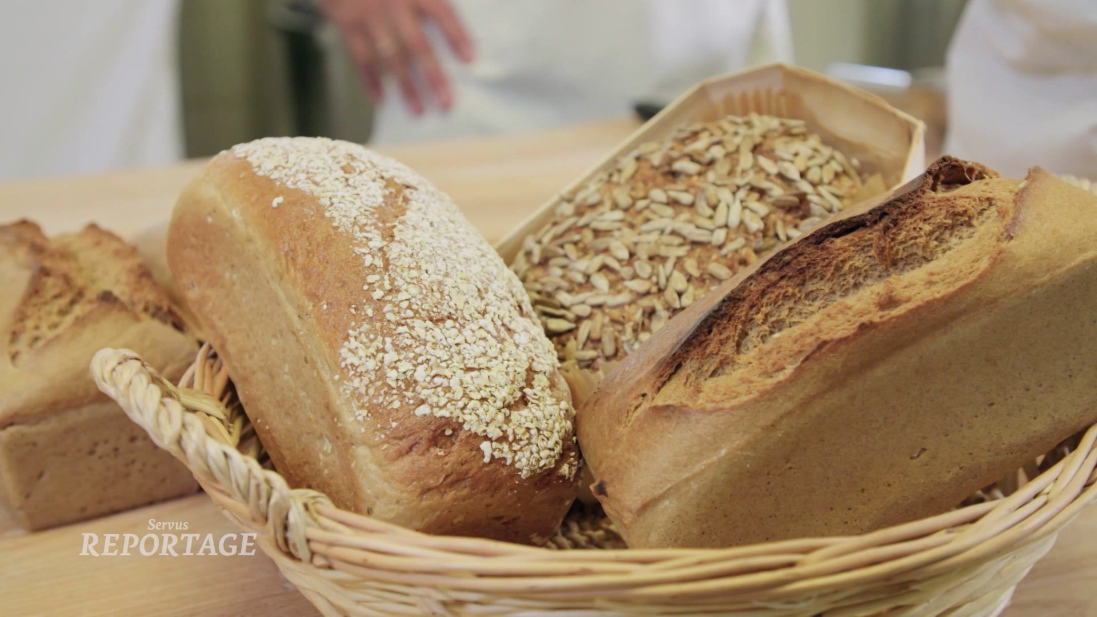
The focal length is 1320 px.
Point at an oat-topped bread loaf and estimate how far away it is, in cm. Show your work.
Position in the image: (375, 339)
Edges: (211, 165), (553, 531)
Size in the image = sqrt((553 - 211)^2 + (531 - 165)^2) = 501 px
True size: about 21.0 cm
Depth = focal length * true size / size in the image = 1320 * 21.0 / 501 = 55.3 cm
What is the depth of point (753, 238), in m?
0.631
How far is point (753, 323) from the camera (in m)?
0.527
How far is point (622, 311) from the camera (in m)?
0.627
